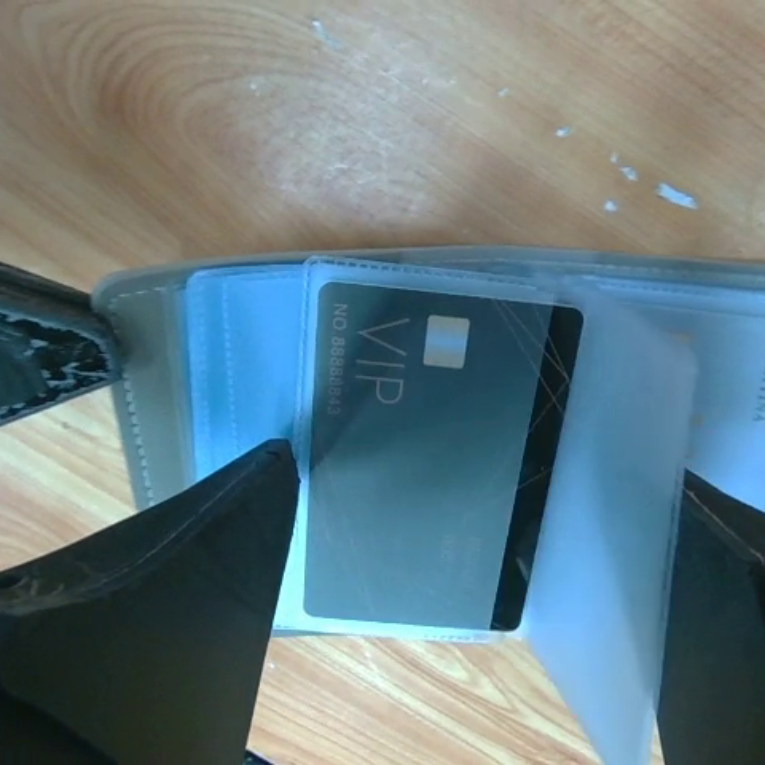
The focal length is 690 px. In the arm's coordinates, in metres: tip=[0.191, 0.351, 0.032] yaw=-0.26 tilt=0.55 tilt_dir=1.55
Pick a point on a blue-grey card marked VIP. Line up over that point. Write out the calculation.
Blue-grey card marked VIP: pixel (445, 367)
Spot straight below the gripper: (427, 461)
Gap right in the picture ≈ 0.005 m
Gap up in the picture ≈ 0.023 m
Picture right, in the arm's axes = (cos(yaw), sin(yaw)) = (cos(-0.26), sin(-0.26)) = (0.966, -0.257)
Picture up, in the arm's axes = (-sin(yaw), cos(yaw)) = (0.257, 0.966)
Move = gap right * picture right + gap up * picture up = 0.005 * (0.966, -0.257) + 0.023 * (0.257, 0.966) = (0.011, 0.021) m
New position = tip + move = (0.191, 0.351) + (0.011, 0.021) = (0.202, 0.372) m
Length of the move = sqrt(0.011^2 + 0.021^2) = 0.024 m
Lined up before the move (within 0.02 m)? 0.024 >= 0.02, so no
